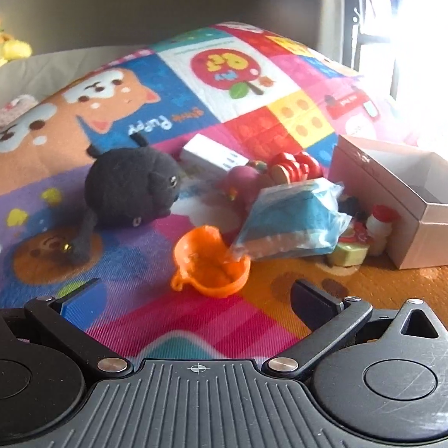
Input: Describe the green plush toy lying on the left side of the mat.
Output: The plush toy is black, not green.
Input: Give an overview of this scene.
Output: A gripper with black jaws faces a colorful, cartoon-printed mat with various items on it. Among them are a black plush toy, an orange plastic cup-like object, a blue item in clear plastic and an open pink box. Bright light comes in from the upper right.
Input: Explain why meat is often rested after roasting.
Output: Resting lets the juices redistribute so the meat stays moist when it is cut.
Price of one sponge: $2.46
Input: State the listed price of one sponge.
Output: $2.46
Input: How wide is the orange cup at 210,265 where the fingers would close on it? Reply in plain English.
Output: My estimate is 5.4 centimetres.
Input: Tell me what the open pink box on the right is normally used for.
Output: A box like that is normally used for storing or carrying things.
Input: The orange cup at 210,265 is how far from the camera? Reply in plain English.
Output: Around 20.0 centimetres.
